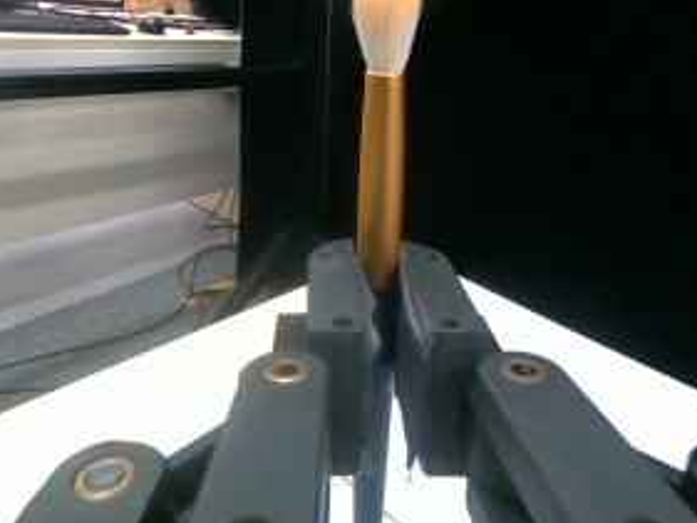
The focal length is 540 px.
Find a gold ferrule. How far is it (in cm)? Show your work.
Location: (383, 140)
Edge pixels: (380, 75), (380, 288)
Size in pixels = 288 − 75 = 213 px
Physical size ≈ 3.7 cm
Distance from the camera = focal length × physical size / size in pixels = 540 × 3.7 / 213 = 9.4 cm
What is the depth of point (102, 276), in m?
1.717
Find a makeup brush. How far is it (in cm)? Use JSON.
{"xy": [390, 45], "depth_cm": 8.9}
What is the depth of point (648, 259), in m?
1.033
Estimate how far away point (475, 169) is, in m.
1.246
